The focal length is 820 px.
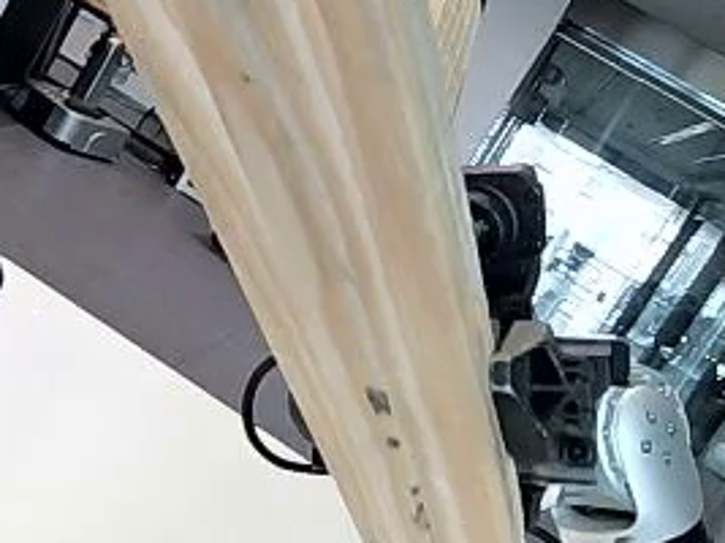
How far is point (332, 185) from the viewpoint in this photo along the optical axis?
107mm

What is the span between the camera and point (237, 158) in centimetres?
10.5

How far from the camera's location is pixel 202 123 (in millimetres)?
100

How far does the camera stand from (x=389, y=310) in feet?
0.42

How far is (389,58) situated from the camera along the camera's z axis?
9.2cm

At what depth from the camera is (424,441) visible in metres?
0.18

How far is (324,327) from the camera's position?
0.430 feet

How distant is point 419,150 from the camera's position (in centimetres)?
10.3
